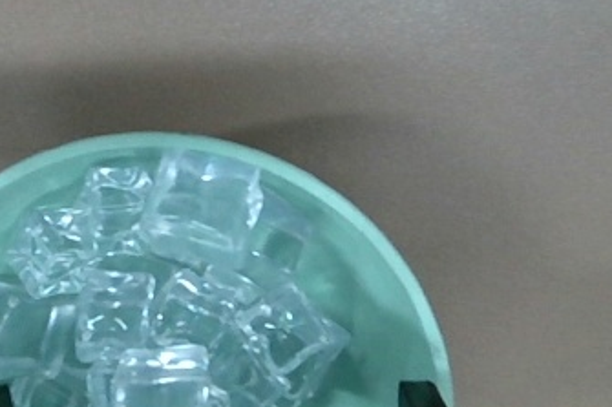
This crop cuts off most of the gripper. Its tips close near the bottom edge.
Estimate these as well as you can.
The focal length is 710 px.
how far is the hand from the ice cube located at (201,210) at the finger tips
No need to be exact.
4 cm

